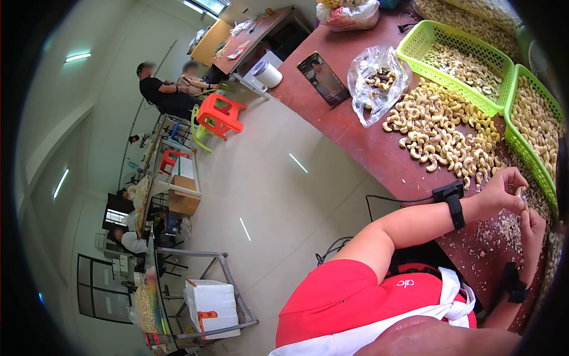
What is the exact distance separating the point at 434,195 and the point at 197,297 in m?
1.409

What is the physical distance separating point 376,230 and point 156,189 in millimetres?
2207

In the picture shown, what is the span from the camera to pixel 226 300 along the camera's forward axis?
106.8 centimetres

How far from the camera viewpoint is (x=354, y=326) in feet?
0.437

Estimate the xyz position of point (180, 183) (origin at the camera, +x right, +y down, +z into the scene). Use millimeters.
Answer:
(-1510, 56, 2126)

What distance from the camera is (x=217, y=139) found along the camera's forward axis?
225.9 cm

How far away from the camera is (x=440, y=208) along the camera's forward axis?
0.230 m

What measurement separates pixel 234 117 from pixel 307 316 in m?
2.022

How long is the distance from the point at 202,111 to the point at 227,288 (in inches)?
67.93

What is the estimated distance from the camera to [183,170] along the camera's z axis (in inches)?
94.17

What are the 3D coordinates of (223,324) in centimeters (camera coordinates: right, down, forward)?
(-51.6, 107.5, 95.5)

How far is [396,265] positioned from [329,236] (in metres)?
0.648

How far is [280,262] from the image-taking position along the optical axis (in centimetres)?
117.9

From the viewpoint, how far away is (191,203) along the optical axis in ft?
6.938

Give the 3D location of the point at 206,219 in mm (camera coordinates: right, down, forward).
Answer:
(-1033, 489, 1971)

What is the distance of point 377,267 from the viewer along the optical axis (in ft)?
0.734

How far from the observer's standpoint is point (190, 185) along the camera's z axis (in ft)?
7.372

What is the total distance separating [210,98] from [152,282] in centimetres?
175.4
